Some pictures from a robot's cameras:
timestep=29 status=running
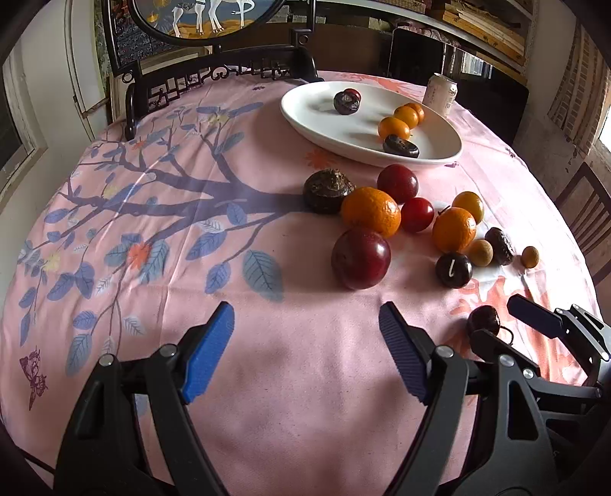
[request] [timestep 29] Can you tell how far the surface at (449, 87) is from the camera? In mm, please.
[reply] 325 mm
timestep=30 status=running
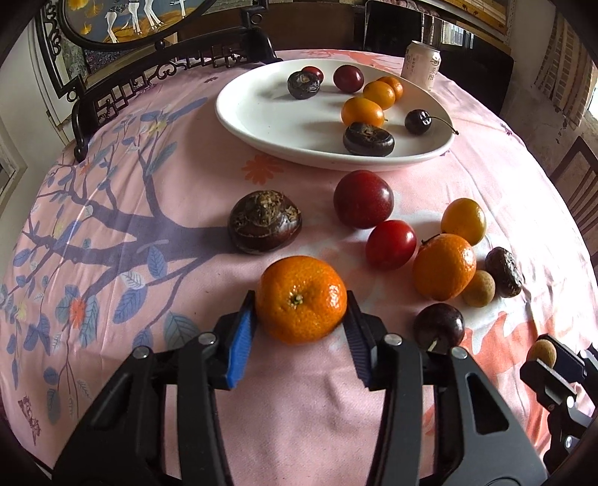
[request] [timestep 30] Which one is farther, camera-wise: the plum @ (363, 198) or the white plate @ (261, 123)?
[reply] the white plate
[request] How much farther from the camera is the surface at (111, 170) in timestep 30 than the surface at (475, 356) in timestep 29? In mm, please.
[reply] 74 mm
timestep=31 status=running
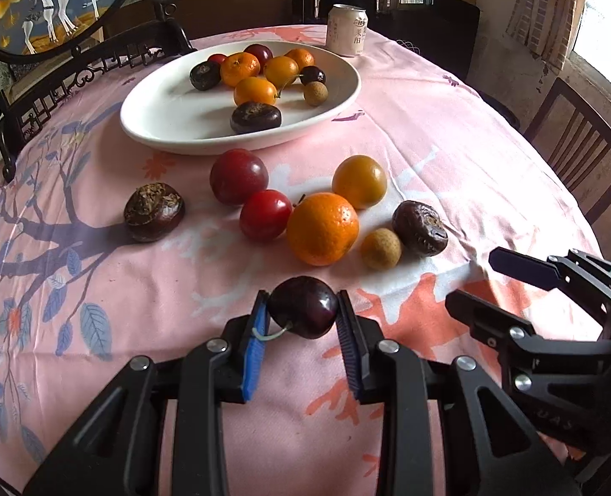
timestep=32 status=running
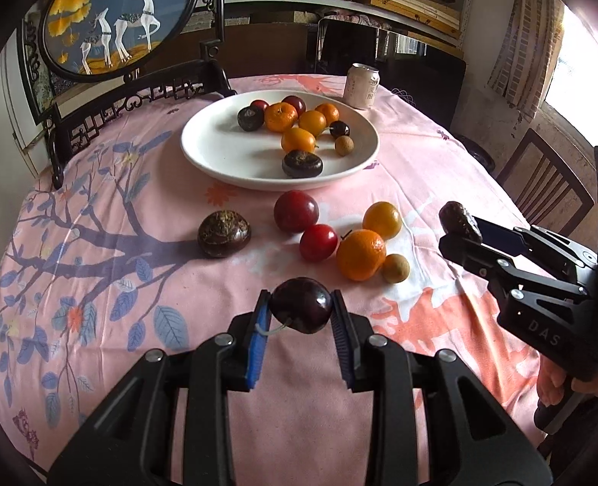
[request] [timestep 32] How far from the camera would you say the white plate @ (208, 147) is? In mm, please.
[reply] 268 mm
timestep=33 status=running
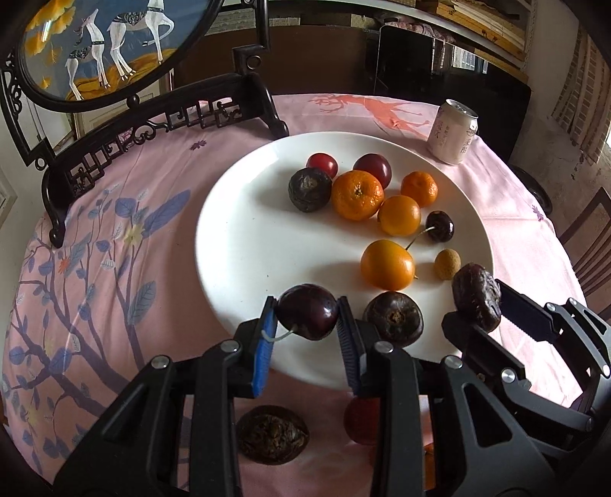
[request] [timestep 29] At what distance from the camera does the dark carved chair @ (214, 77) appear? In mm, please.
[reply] 353 mm
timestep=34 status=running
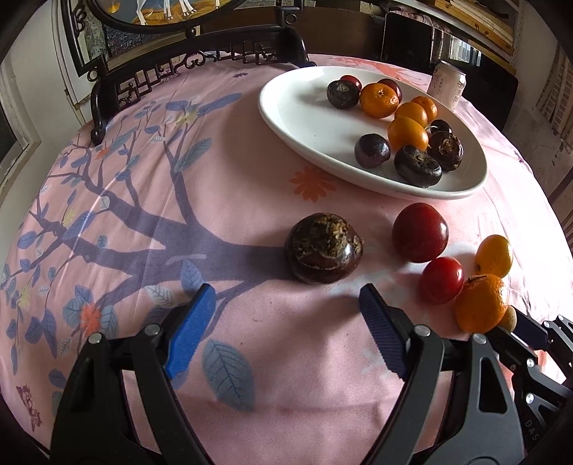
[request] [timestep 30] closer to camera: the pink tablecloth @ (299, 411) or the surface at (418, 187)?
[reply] the pink tablecloth @ (299, 411)
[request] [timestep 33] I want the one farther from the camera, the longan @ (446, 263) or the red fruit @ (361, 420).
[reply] the longan
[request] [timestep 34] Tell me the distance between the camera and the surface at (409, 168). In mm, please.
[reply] 146 mm
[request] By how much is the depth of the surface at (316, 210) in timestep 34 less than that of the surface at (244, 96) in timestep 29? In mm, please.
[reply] 213 mm
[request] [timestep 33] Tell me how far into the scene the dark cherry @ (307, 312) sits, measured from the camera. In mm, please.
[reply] 104 mm
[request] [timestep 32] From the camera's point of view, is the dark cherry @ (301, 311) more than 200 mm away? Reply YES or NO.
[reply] NO
